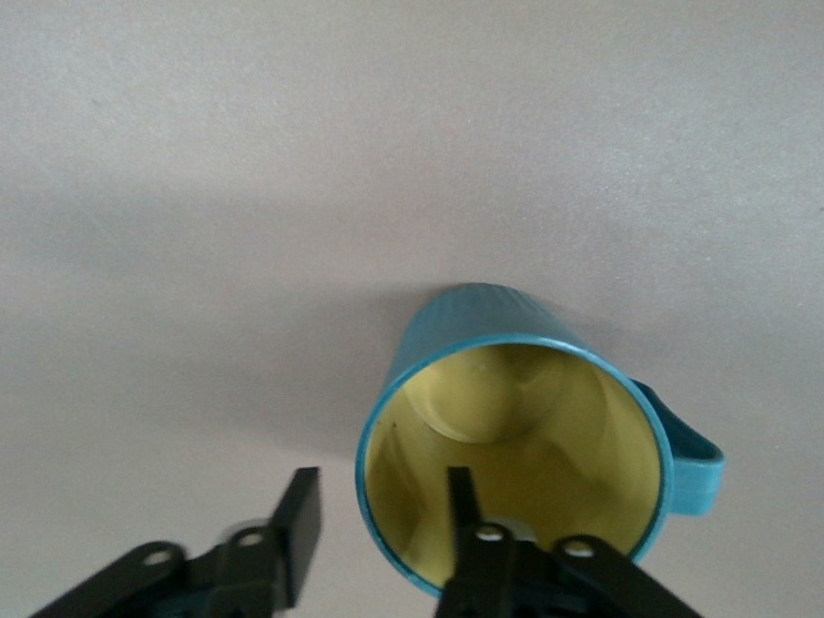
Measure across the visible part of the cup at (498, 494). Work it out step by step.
Physical size ~ 8.0 cm
Edges: (425, 590), (603, 358)
Apparent size = sqrt((603 - 425)**2 + (590 - 358)**2) = 292 px
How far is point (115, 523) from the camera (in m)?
0.251
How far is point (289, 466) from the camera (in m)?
0.238
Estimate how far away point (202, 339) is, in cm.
22.5
